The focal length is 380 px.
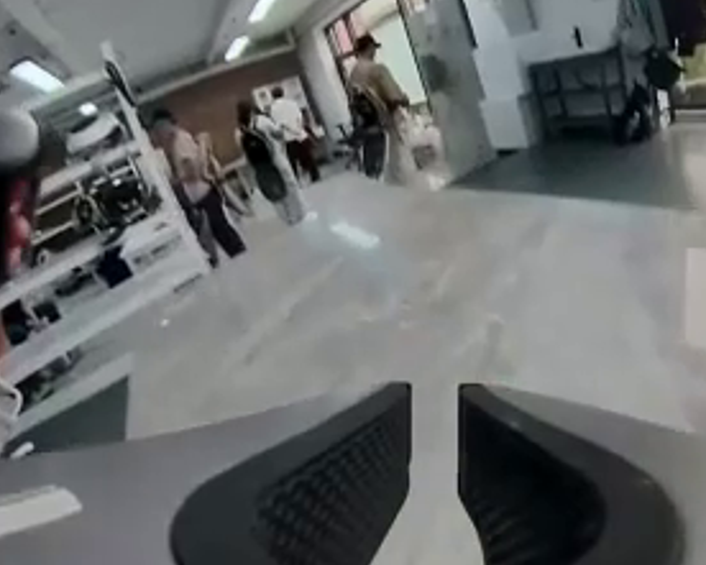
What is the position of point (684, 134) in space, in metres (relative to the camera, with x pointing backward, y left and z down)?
(-1.998, -2.365, -0.983)

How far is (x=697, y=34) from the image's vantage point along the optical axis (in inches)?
58.79

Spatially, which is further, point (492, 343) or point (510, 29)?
point (510, 29)

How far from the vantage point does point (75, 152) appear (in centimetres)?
193.2

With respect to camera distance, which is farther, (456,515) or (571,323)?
(571,323)

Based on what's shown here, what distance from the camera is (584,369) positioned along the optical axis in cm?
28.9

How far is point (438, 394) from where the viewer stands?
1.127 ft

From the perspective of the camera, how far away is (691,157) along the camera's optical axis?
5.666 ft

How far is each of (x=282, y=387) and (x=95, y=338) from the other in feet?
8.166

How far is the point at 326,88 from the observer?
15.409 ft

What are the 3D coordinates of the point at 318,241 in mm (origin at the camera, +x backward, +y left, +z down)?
(-812, 73, -83)

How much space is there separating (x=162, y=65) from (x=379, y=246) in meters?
5.609

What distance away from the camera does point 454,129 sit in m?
3.759

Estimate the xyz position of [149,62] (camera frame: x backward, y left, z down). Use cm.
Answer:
(-462.9, 293.2, -283.4)

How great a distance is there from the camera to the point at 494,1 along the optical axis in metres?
2.450

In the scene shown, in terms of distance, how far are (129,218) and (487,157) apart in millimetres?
3135

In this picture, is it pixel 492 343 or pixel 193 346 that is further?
pixel 193 346

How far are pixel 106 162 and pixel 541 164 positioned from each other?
2.925 m

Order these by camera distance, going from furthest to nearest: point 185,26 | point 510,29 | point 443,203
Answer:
point 185,26
point 510,29
point 443,203

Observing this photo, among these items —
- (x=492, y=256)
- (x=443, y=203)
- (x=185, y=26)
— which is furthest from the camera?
(x=185, y=26)

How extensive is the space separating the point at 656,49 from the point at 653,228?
8.647ft

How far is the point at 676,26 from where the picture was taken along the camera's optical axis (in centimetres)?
153.1

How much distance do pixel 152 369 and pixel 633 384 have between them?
0.633m
